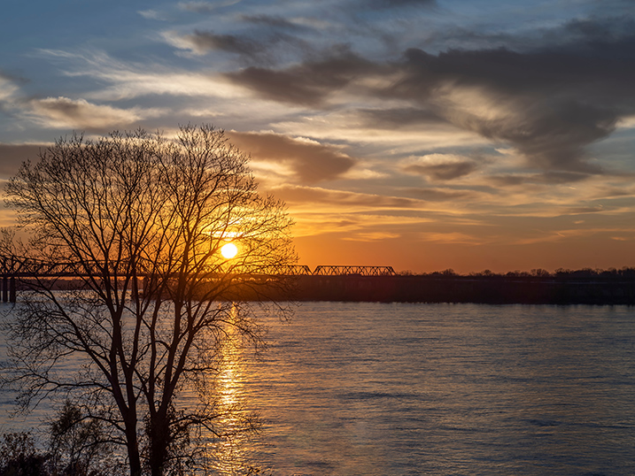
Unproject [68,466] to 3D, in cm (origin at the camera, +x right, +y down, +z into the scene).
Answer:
(-1043, 960, 2647)

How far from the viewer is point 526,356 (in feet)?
249

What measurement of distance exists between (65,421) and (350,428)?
17861 millimetres

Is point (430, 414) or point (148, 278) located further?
point (430, 414)

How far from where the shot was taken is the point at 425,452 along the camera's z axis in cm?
3352

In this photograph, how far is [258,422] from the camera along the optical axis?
3810 cm

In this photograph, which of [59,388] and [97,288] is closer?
[97,288]

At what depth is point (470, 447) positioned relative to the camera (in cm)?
3494

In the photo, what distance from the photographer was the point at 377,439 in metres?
36.0

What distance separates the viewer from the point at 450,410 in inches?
1732

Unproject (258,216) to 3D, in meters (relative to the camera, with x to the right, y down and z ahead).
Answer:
(-3.11, -1.13, 33.43)

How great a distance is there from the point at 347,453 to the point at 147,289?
1335 cm

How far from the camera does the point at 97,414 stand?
116 feet

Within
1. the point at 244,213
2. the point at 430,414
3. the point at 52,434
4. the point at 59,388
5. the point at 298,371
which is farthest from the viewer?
the point at 298,371

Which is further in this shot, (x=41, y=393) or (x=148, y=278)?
(x=41, y=393)

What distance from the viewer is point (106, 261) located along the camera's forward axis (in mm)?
29686

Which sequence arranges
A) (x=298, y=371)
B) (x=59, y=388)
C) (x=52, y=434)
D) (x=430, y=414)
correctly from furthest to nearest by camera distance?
(x=298, y=371) → (x=59, y=388) → (x=430, y=414) → (x=52, y=434)

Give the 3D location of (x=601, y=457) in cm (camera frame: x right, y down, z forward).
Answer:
(1475, 1144, 3400)

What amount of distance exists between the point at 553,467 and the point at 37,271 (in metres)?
27.1

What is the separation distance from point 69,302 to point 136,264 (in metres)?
3.62

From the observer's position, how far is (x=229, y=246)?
33.1 metres

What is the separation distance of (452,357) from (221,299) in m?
45.1

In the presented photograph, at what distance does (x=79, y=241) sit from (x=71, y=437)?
9225 mm
